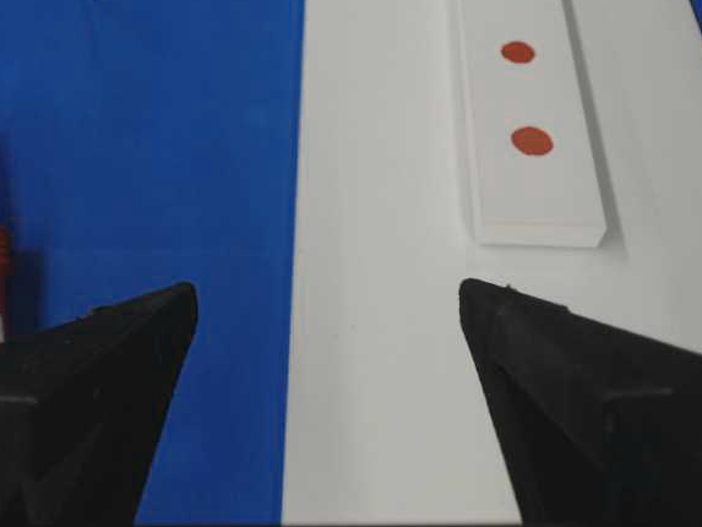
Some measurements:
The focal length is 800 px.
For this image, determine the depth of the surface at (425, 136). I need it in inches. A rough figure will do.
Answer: 16 in from the camera.
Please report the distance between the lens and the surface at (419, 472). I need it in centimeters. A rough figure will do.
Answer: Around 30 cm.
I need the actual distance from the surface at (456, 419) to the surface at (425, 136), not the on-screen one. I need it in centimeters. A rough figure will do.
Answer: Estimated: 15 cm.
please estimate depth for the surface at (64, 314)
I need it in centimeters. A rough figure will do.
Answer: Somewhere near 35 cm.
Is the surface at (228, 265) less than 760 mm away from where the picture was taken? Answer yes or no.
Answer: yes
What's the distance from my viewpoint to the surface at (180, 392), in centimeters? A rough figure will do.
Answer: Depth: 32 cm.
